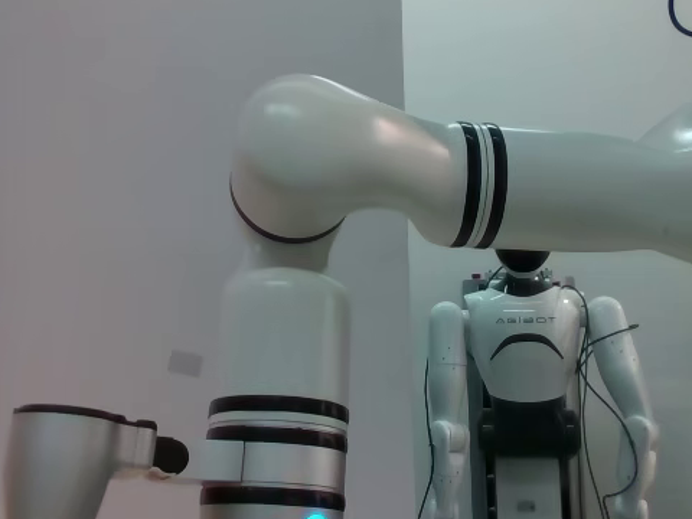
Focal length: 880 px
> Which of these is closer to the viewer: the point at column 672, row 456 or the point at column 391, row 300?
the point at column 391, row 300
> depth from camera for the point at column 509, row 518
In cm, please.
250 cm
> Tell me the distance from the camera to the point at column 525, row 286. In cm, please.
231 cm
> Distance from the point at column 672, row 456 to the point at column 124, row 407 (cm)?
235 cm
